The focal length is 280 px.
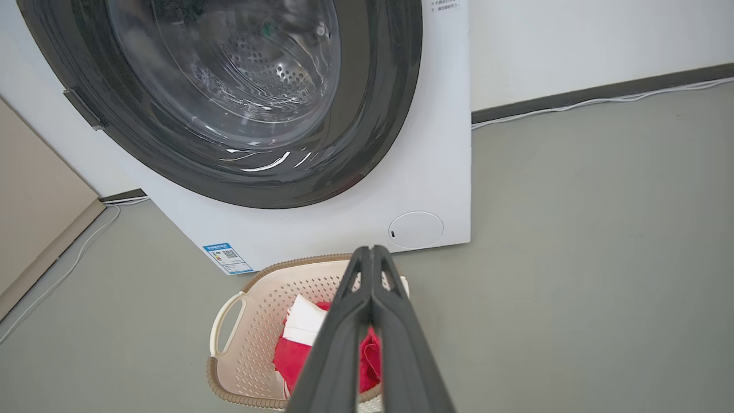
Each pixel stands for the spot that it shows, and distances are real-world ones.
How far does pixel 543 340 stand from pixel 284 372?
16.33 inches

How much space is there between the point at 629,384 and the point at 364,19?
587 mm

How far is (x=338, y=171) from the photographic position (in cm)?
45.0

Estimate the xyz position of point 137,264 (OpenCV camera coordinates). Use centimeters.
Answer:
(-74.3, 19.4, 89.9)

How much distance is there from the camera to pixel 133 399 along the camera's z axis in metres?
0.571

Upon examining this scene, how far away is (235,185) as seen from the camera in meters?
0.485

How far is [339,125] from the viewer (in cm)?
40.6

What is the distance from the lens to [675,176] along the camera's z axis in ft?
1.859

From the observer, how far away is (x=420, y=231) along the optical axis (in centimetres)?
59.1

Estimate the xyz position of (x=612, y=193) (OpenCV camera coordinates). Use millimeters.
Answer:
(530, -27, 587)

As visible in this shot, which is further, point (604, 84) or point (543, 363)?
point (604, 84)

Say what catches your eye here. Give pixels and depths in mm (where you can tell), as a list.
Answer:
- white cloth (304, 322): 458 mm
- loop handle (224, 323)
- washing machine (436, 143): 444 mm
- laundry basket (257, 322): 501 mm

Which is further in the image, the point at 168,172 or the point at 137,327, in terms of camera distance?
the point at 137,327

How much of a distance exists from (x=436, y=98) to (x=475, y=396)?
0.444m

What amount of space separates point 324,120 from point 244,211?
27.3cm

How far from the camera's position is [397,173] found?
1.593ft

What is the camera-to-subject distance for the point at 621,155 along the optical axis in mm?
645

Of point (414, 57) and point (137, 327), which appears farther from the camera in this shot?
point (137, 327)
